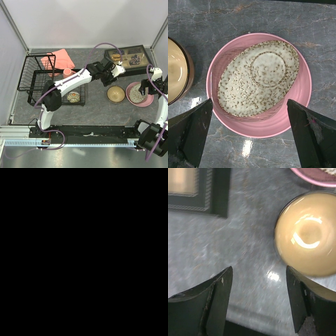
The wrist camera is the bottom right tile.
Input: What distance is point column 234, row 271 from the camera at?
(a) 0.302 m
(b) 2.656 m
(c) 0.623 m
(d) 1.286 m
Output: (a) 0.302 m
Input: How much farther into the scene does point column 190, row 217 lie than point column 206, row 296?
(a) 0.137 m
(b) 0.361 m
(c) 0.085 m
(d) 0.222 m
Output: (d) 0.222 m
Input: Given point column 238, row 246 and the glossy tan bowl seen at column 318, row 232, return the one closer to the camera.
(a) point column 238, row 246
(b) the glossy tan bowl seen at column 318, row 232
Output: (b) the glossy tan bowl seen at column 318, row 232
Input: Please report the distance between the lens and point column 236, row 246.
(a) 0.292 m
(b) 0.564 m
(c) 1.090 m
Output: (a) 0.292 m
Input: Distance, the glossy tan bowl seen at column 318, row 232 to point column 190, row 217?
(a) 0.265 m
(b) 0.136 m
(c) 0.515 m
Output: (a) 0.265 m
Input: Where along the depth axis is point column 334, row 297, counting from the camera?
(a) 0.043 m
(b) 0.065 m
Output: (b) 0.065 m
